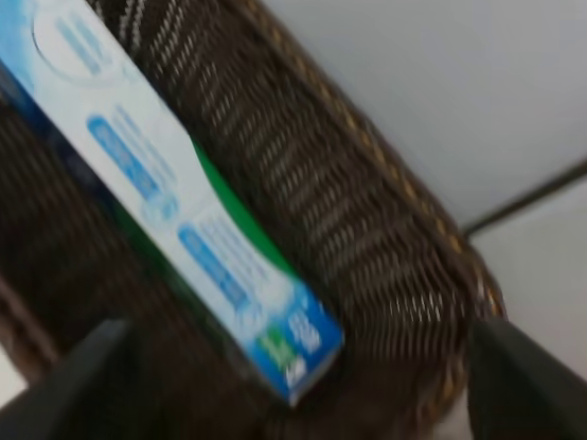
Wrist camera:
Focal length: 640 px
[request] Where is the blue-green toothpaste box at [20, 18] vertically relative to where my hand is pointing, in the wrist camera image? I need it in centimeters. Format: JSON Count down as positive.
[reply] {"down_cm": -4.1}
[request] Tell me the sideways offset of the blue-green toothpaste box at [20, 18] relative to the end effector. I need it in centimeters. Format: JSON Use signs: + is right.
[reply] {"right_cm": -10.5}
[request] Side of the dark olive-brown basket at [45, 267] with respect to the end effector: left or right? Format: JSON
[reply] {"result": "left"}
[request] What is the depth gap between the gripper fingertips and the blue-green toothpaste box at [20, 18], along the approach direction only? I need it in centimeters. Format: JSON
[reply] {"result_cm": 15.2}
[request] how far ahead of the gripper tips is the dark olive-brown basket at [45, 267] along its axis
I need it in centimeters. Format: JSON
[reply] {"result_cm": 19.4}
